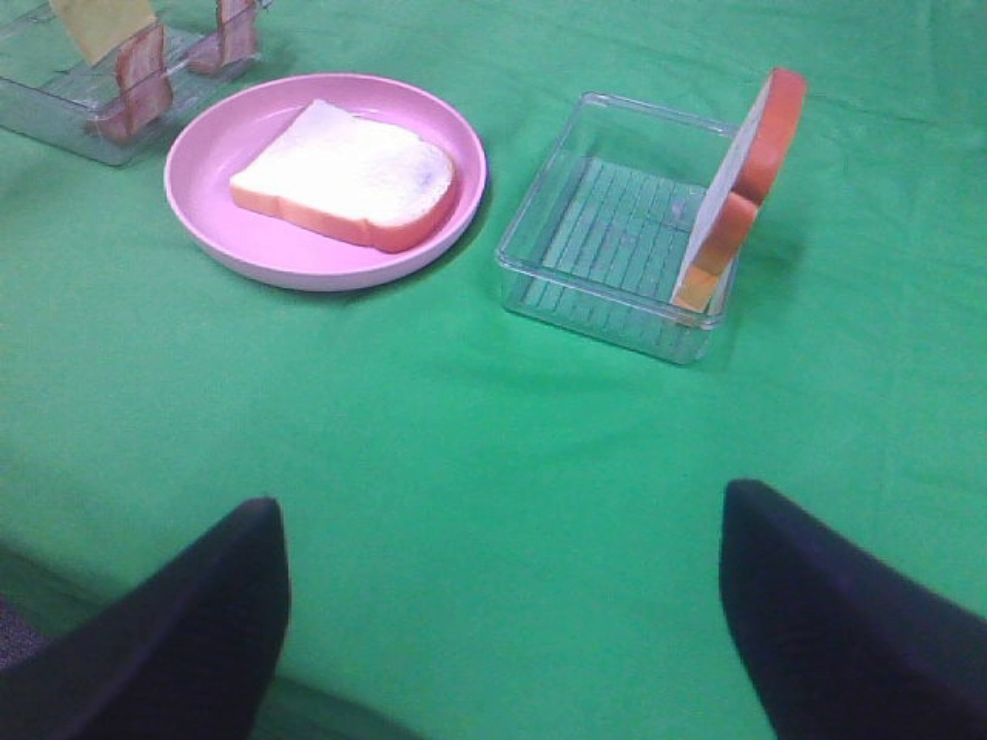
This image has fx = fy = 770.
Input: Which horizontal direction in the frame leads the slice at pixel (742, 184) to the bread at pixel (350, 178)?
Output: Left.
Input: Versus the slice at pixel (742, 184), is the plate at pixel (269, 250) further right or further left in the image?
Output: Left.
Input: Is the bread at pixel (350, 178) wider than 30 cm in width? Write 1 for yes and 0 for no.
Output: 0
